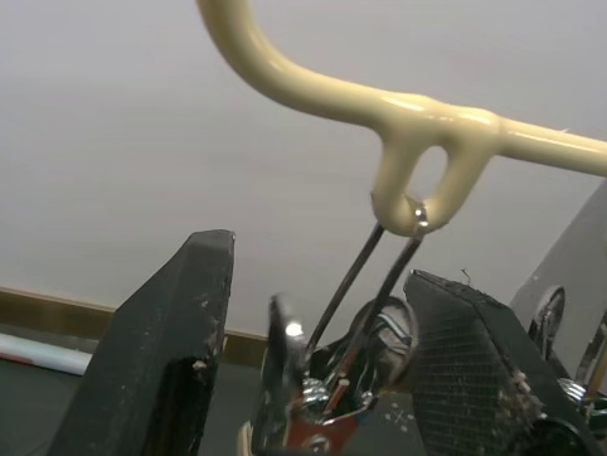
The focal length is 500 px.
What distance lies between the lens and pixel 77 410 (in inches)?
2.22

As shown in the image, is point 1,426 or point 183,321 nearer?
point 183,321

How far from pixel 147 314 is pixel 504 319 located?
5.6 centimetres

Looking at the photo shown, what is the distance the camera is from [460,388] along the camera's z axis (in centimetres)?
7.7

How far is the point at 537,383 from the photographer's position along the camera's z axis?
0.068 metres

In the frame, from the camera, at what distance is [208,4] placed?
0.236ft

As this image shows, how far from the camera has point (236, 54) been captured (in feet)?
0.316

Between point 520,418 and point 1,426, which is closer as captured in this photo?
point 520,418

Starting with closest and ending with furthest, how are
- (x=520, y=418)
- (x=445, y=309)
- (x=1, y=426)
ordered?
(x=520, y=418) → (x=445, y=309) → (x=1, y=426)

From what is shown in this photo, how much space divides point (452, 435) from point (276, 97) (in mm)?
70

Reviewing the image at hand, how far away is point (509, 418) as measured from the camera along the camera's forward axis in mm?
66

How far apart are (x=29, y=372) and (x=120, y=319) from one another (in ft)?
2.661

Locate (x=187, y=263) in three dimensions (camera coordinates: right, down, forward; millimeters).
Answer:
(-19, 6, 78)

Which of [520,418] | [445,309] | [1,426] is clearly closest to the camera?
[520,418]

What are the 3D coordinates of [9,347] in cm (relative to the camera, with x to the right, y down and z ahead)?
(-46.7, 18.9, 75.6)

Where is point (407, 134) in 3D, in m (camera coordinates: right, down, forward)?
(0.020, -0.018, 0.096)

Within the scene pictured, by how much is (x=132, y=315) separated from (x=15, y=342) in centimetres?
83.7

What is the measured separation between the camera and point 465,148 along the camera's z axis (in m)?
0.102

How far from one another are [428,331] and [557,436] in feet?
0.104

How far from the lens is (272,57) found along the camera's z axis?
96 mm

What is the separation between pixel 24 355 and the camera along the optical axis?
2.475 ft
